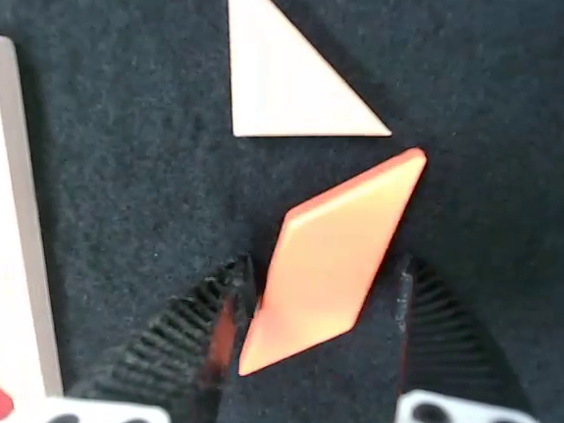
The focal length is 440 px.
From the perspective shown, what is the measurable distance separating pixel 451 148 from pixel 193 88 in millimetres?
64

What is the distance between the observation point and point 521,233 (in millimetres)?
117

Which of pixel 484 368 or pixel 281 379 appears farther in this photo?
pixel 281 379

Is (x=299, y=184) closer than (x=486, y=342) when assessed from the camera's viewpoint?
No

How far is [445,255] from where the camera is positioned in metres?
0.120

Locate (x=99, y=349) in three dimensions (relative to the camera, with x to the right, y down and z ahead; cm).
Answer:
(-5.5, 4.2, 13.6)

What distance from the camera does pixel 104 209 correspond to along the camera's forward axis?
119 millimetres

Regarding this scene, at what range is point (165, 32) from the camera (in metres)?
0.102

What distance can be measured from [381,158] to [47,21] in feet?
0.277

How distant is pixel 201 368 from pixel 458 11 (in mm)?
94

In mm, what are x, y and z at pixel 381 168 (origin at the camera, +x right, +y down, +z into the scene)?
(24, -11, 109)

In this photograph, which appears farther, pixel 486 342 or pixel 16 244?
pixel 16 244

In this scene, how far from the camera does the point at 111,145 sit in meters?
0.112

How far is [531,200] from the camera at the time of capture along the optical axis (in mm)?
114

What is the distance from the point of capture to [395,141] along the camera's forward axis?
0.359 feet

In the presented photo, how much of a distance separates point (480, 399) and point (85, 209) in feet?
0.333

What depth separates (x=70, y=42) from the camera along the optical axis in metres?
0.104
